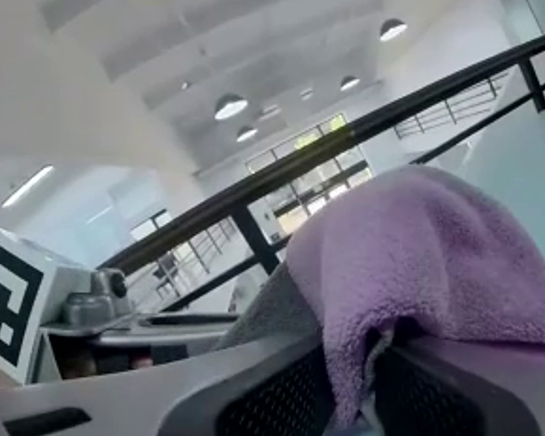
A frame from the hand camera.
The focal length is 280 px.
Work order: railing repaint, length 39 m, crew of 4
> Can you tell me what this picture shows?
It is a tilted view of a bright indoor space with a high white ceiling, hanging lamps and dark railings, with a fuzzy purple cloth draped over dark gripper fingers in the foreground.
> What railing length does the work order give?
The work order gives a railing length of 39 m.
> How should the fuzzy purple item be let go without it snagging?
Open the gripper fingers slowly and let the fabric slip free rather than tugging it.
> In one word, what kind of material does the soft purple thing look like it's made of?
Fabric
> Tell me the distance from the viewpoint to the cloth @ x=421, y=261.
~0.087 metres
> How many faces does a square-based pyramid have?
Five faces
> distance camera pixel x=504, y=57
~0.801 metres
